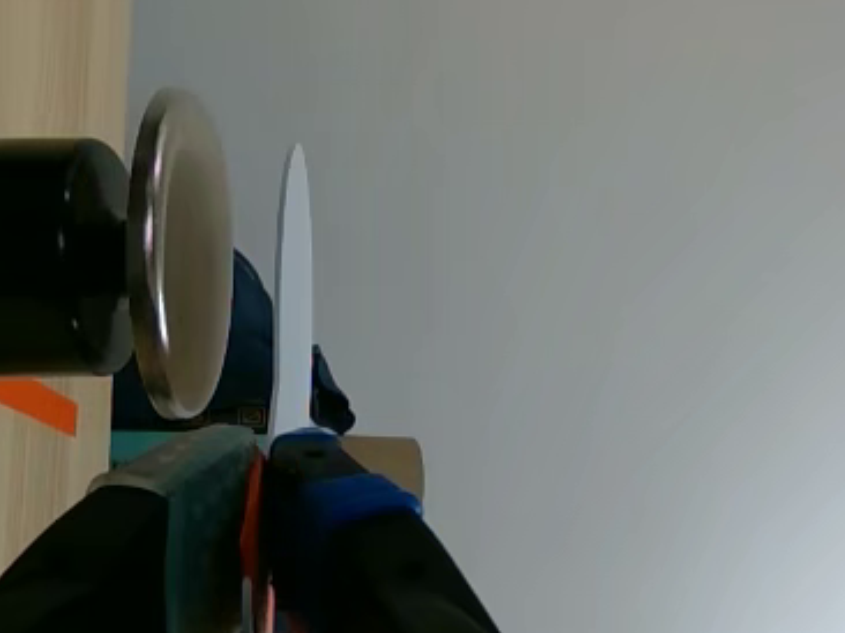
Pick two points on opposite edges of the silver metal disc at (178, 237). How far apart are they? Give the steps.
True size: about 4.9 cm
Edge pixels: (178, 88), (178, 416)
Size in the image = 416 - 88 = 328 px
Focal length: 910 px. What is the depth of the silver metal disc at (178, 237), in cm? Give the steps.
Depth = focal length * true size / size in the image = 910 * 4.9 / 328 = 13.6 cm
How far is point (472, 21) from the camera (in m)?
0.951
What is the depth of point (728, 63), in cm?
96.8
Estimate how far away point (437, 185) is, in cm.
104.6
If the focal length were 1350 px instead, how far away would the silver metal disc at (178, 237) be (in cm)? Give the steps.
Depth = focal length * true size / size in the image = 1350 * 4.9 / 328 = 20.2 cm
